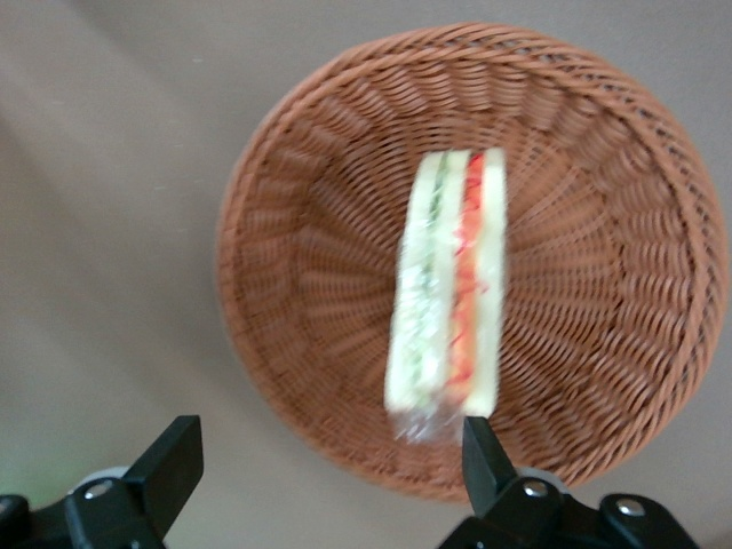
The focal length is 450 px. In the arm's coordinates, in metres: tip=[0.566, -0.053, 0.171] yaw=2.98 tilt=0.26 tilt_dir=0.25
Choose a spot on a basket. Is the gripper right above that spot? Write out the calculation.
Basket: at (595, 173)
Spot straight below the gripper: (407, 290)
Offset right in the picture: about 0.113 m
Offset up in the picture: about 0.085 m
Picture right, in the arm's axes = (cos(yaw), sin(yaw)) = (cos(2.98), sin(2.98)) = (-0.987, 0.161)
Picture up, in the arm's axes = (-sin(yaw), cos(yaw)) = (-0.161, -0.987)
Move = offset right * picture right + offset up * picture up = 0.113 * (-0.987, 0.161) + 0.085 * (-0.161, -0.987) = (-0.125, -0.066) m
New position = tip + move = (0.566, -0.053) + (-0.125, -0.066) = (0.441, -0.119) m
Length of the move = sqrt((-0.125)^2 + (-0.066)^2) = 0.141 m
Lined up (within 0.02 m)? 0.141 >= 0.02, so no
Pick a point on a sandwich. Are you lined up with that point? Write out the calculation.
Sandwich: at (448, 287)
Spot straight below the gripper: (407, 290)
Offset right in the picture: about 0.035 m
Offset up in the picture: about 0.033 m
Picture right, in the arm's axes = (cos(yaw), sin(yaw)) = (cos(2.98), sin(2.98)) = (-0.987, 0.161)
Picture up, in the arm's axes = (-sin(yaw), cos(yaw)) = (-0.161, -0.987)
Move = offset right * picture right + offset up * picture up = 0.035 * (-0.987, 0.161) + 0.033 * (-0.161, -0.987) = (-0.040, -0.027) m
New position = tip + move = (0.566, -0.053) + (-0.040, -0.027) = (0.526, -0.080) m
Length of the move = sqrt((-0.040)^2 + (-0.027)^2) = 0.048 m
Lined up (within 0.02 m)? 0.048 >= 0.02, so no
